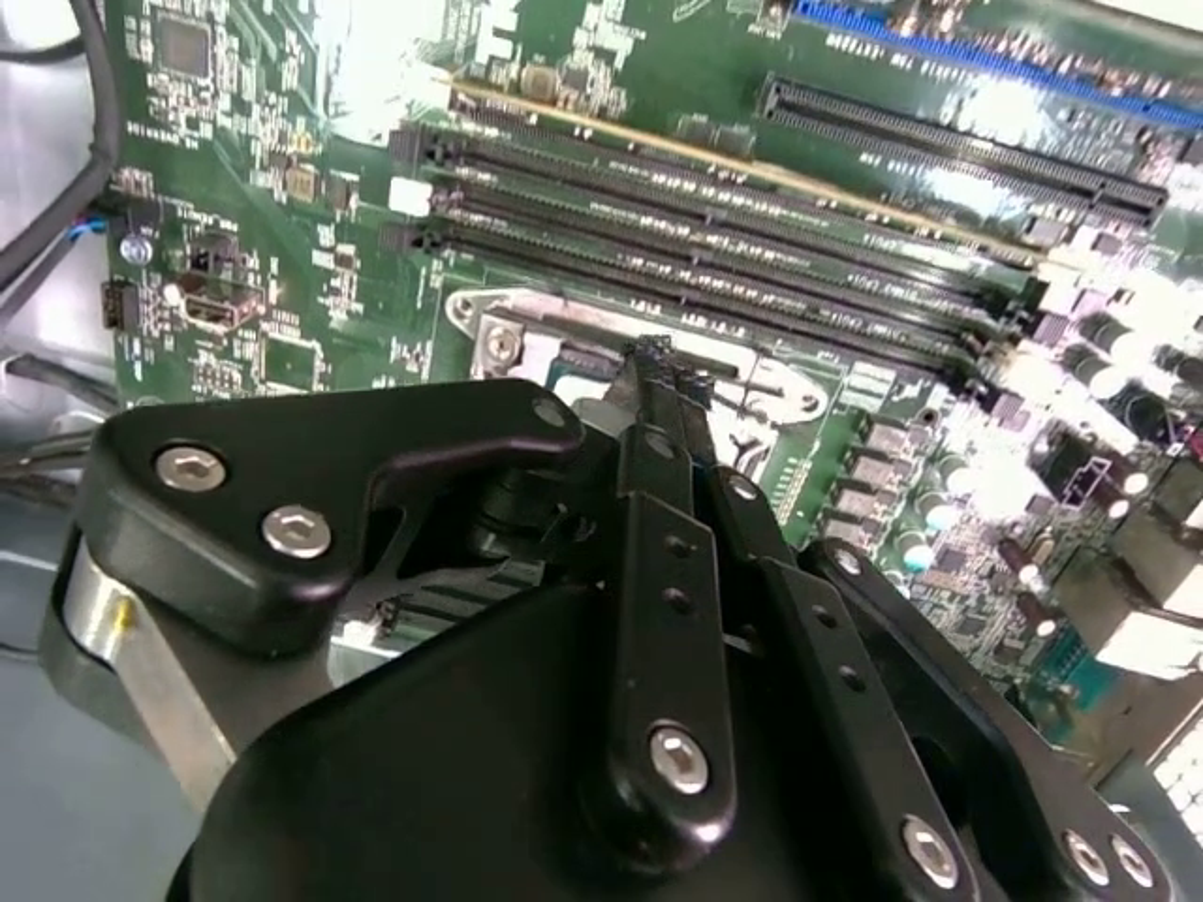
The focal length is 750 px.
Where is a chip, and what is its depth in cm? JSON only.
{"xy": [185, 42], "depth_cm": 17.0}
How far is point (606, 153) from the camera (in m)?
0.169
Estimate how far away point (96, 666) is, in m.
0.076
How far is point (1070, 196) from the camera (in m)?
0.159
